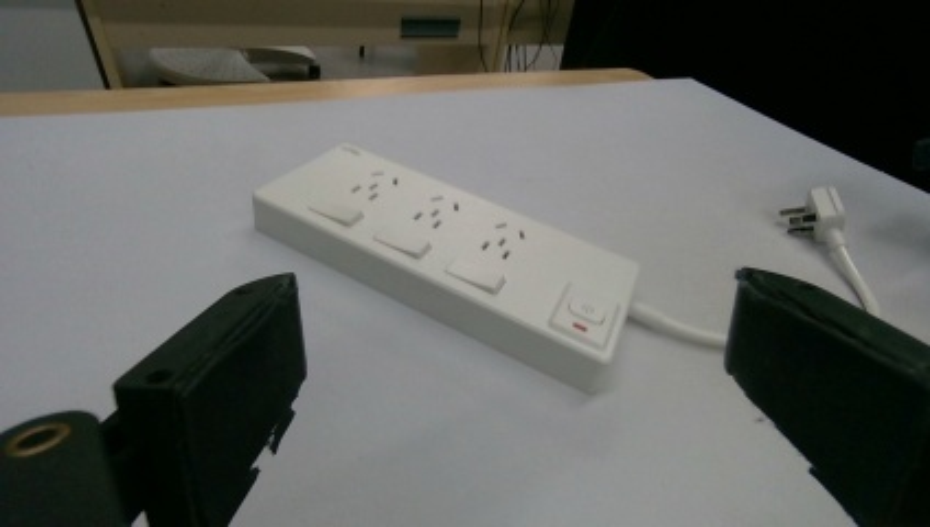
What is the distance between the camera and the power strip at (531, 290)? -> 24.4cm
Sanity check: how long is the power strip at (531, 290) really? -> 21.1cm
